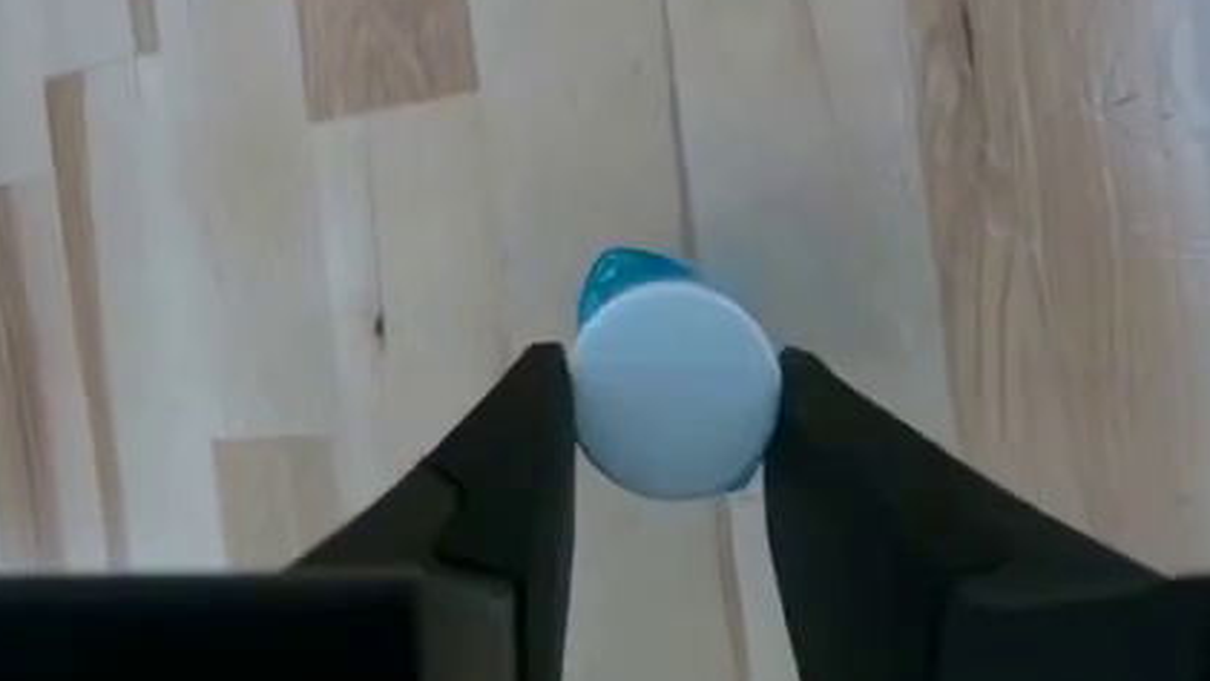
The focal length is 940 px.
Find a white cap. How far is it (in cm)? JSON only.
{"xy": [676, 372], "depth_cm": 9.5}
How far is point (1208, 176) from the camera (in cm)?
15.1
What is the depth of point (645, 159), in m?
0.19
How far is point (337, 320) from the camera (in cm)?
22.1
